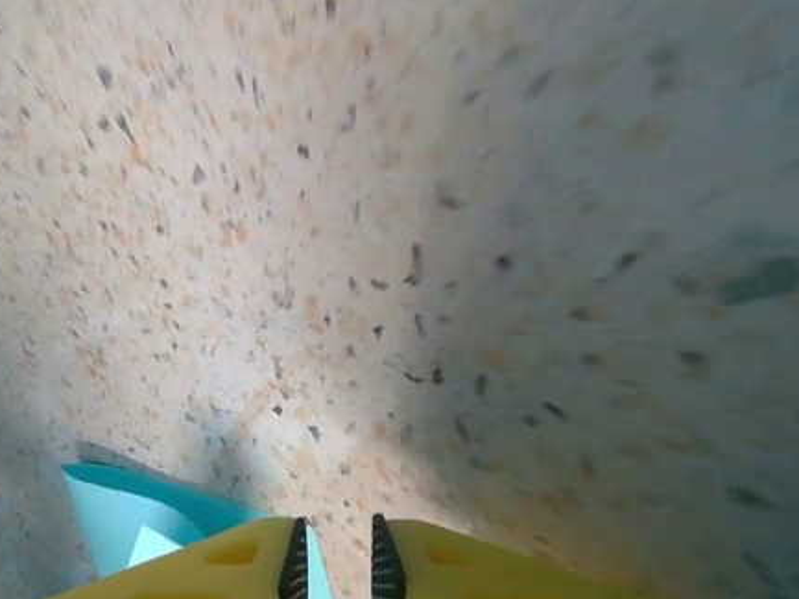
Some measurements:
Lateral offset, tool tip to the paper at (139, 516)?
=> About 4.4 centimeters left, I think.
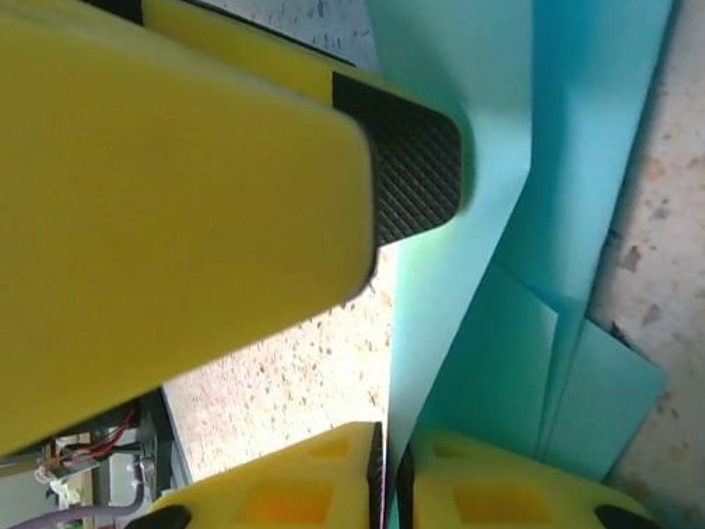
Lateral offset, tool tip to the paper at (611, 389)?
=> About 2.8 centimeters right, I think.
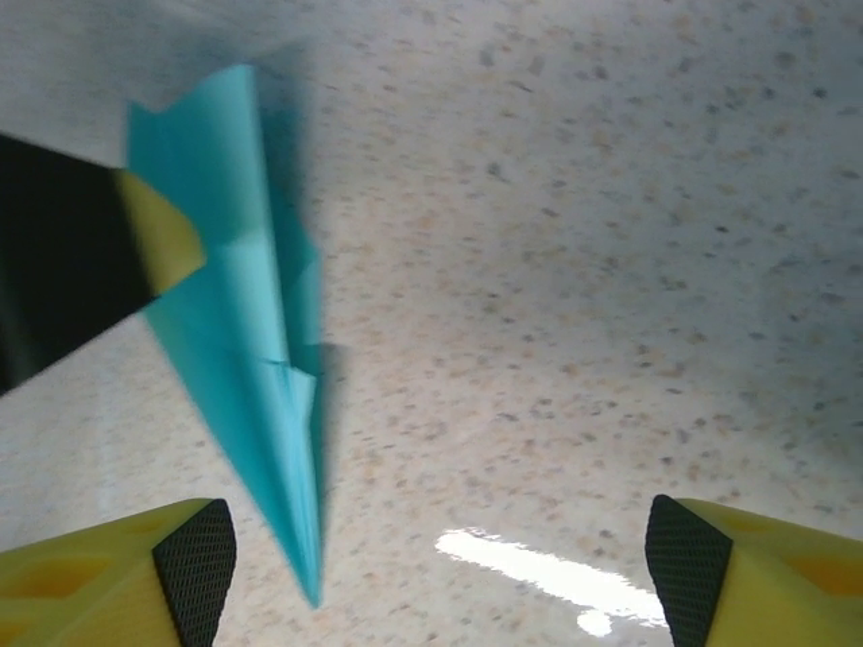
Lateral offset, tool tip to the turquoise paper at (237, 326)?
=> About 7.2 centimeters left, I think.
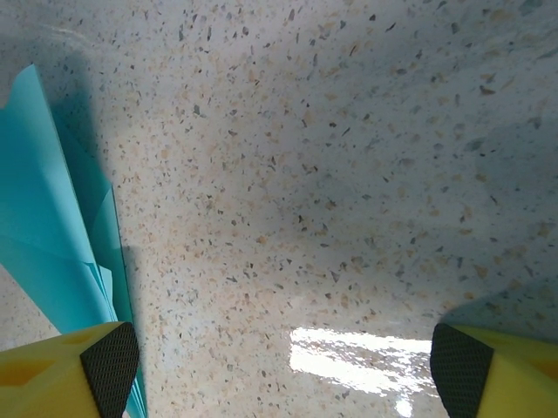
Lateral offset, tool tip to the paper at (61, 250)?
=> About 11.4 centimeters left, I think.
